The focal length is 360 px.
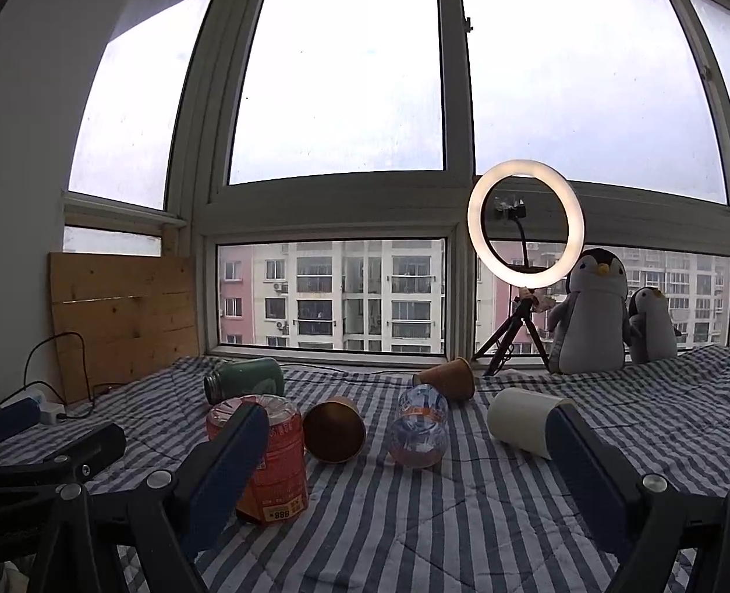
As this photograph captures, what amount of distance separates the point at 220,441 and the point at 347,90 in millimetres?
966

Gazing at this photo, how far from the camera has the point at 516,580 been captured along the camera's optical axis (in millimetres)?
176

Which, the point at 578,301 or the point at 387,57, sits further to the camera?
the point at 387,57

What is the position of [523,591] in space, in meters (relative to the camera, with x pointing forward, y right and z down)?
(0.163, 0.100, 0.201)

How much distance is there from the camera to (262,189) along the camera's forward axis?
884 millimetres

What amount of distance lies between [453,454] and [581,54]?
109.1cm

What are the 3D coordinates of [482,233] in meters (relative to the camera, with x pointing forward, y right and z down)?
(0.729, 0.247, -0.136)

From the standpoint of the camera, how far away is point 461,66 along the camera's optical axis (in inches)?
30.33

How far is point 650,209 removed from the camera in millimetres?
678

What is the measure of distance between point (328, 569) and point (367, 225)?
731mm

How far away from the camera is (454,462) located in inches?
14.54

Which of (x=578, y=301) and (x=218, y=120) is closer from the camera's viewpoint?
(x=578, y=301)

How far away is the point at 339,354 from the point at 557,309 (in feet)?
1.786

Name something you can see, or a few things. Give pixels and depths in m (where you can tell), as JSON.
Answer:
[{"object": "white cup", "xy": [523, 429], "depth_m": 0.365}, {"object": "brown paper cup", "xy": [336, 429], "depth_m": 0.383}, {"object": "clear cup", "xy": [421, 433]}, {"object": "tripod", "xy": [523, 249], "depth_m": 0.673}]

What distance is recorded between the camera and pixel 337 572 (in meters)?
0.201

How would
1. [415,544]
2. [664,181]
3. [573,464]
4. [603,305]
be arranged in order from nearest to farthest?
[573,464]
[415,544]
[603,305]
[664,181]

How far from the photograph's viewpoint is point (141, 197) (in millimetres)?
788

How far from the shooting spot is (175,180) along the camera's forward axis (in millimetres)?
885
